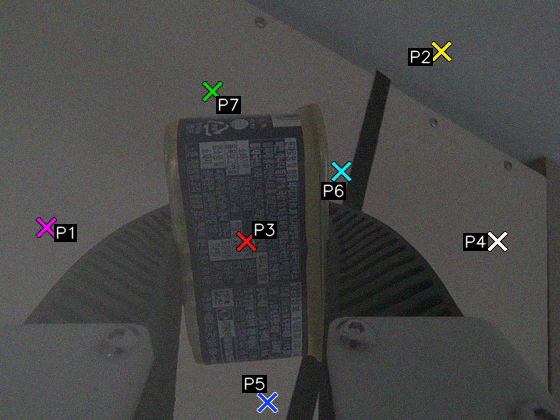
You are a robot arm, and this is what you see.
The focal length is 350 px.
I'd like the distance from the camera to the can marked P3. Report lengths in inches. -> 3.9 in.
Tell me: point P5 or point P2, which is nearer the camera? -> Point P5.
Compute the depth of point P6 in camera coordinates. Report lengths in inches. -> 15.4 in.
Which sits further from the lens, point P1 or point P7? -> Point P7.
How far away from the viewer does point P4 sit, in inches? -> 18.1 in.
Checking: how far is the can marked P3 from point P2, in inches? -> 18.0 in.
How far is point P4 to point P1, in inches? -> 20.3 in.
